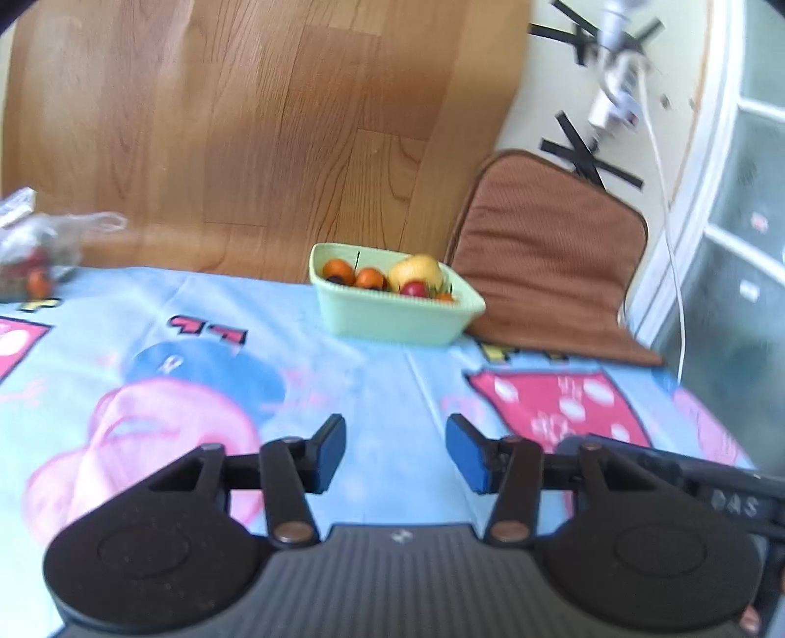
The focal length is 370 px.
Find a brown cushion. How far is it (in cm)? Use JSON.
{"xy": [552, 251], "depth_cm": 51.0}
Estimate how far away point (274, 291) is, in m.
0.39
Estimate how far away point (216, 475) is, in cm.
7.6
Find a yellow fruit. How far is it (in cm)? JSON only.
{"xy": [418, 266], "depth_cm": 41.4}
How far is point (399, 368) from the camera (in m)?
0.32
